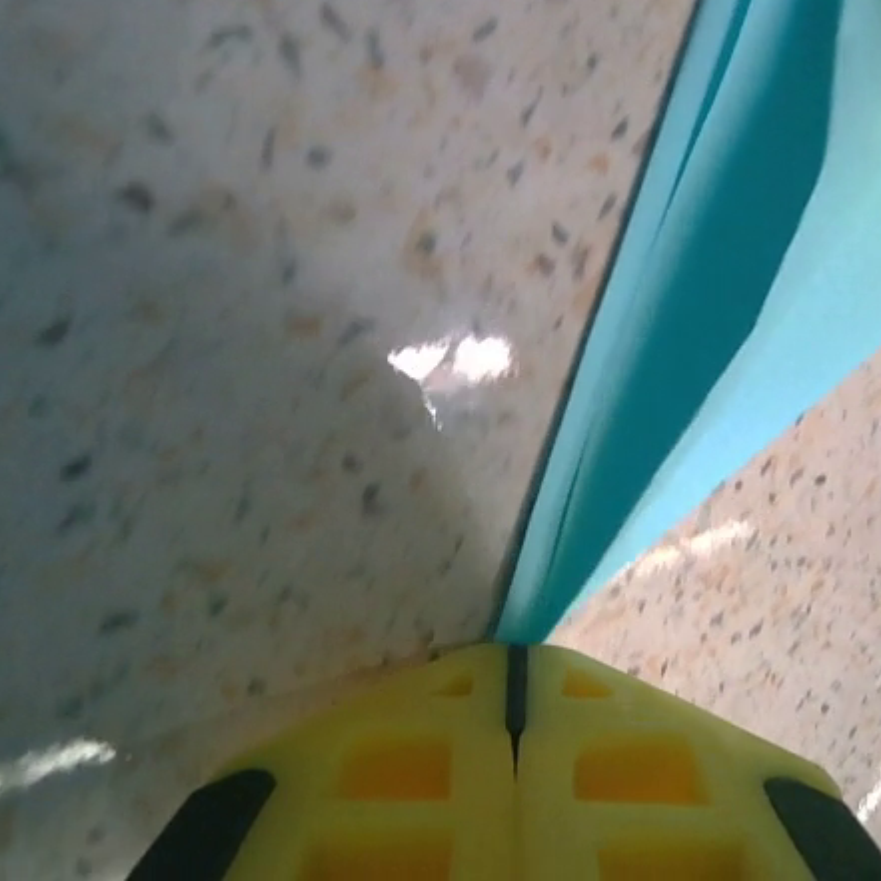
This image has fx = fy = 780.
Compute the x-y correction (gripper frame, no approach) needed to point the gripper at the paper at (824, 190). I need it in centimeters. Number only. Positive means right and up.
3.5, 5.4
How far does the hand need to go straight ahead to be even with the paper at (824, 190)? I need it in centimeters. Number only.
2.5
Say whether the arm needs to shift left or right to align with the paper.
right
